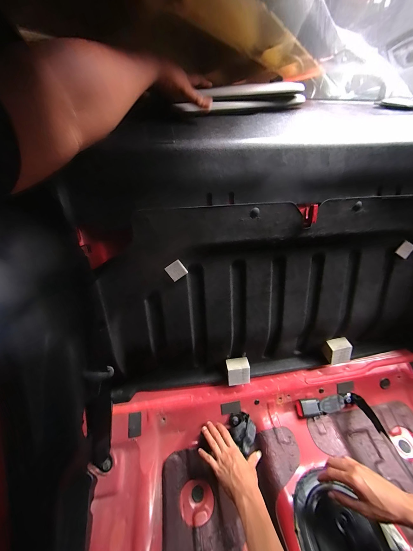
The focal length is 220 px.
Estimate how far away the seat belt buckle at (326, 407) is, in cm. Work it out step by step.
Opposite edges: (296, 410), (351, 402)
Actual size: about 16.9 cm
Apparent size = sqrt((351 - 296)^2 + (410 - 402)^2) = 56 px
Depth = focal length * actual size / apparent size = 220 * 16.9 / 56 = 66.4 cm
